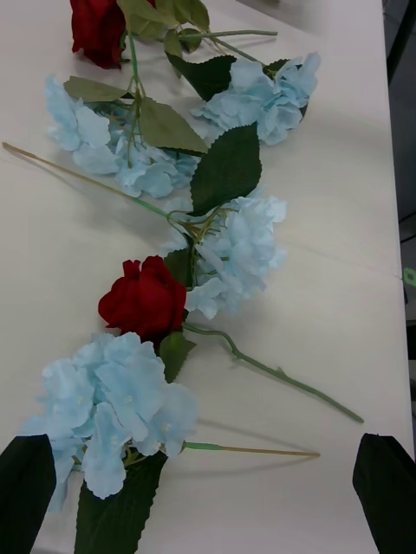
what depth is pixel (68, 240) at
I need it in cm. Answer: It's 35.6 cm away.
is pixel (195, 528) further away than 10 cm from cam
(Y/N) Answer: Y
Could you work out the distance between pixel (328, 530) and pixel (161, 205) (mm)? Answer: Looks like 386 mm.
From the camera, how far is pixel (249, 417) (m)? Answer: Depth: 0.350 m.
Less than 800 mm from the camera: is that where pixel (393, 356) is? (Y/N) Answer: Y
